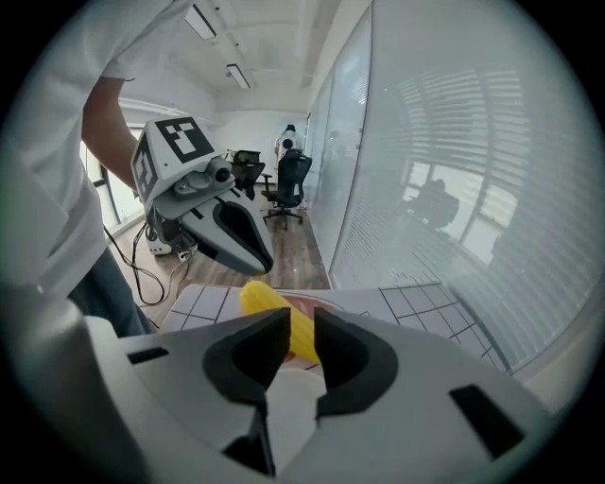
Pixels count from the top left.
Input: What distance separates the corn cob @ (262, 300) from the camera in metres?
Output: 0.178
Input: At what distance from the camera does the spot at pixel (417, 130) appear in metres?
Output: 0.345
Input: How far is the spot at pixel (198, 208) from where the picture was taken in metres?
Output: 0.125
